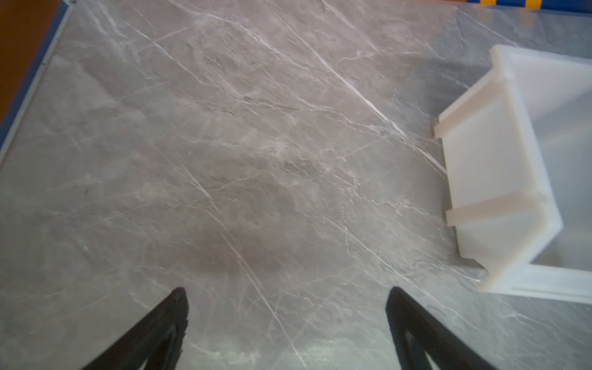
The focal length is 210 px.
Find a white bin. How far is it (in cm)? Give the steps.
Location: (515, 130)
Edge pixels: (513, 47), (513, 294)
Span in pixels = 294 - 47 = 247 px
Actual span ≈ 18.2 cm
Depth = focal length × actual span / span in pixels = 210 × 18.2 / 247 = 15.5 cm
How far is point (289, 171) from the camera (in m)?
0.21
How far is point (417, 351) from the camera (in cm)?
8.0
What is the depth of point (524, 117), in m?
0.15
